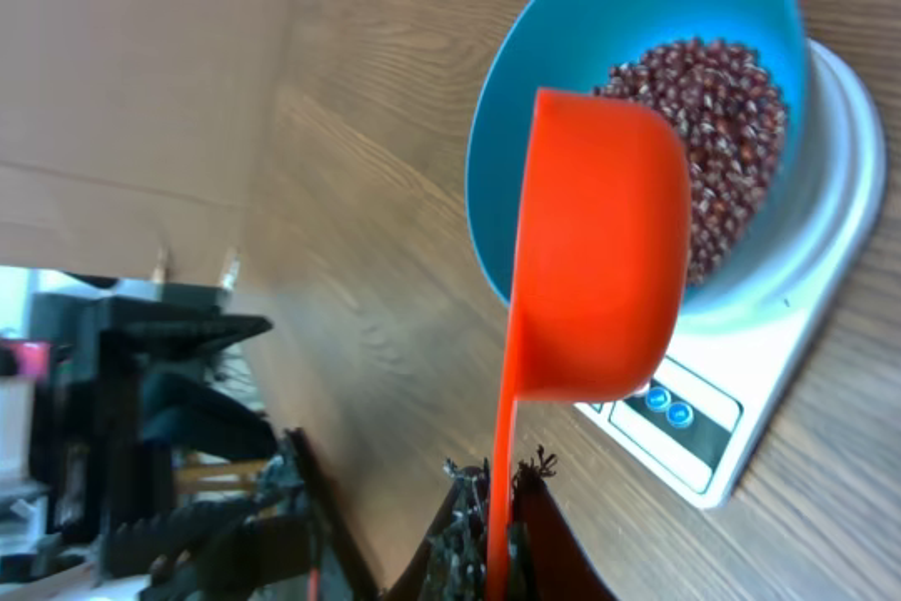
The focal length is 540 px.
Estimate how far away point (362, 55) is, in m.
0.630
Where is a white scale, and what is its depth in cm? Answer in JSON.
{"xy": [689, 423], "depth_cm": 26.8}
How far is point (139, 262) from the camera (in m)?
0.881
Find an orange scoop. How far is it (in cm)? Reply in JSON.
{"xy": [601, 259], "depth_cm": 9.7}
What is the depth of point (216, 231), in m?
0.925
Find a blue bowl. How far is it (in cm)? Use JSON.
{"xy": [574, 35], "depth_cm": 26.8}
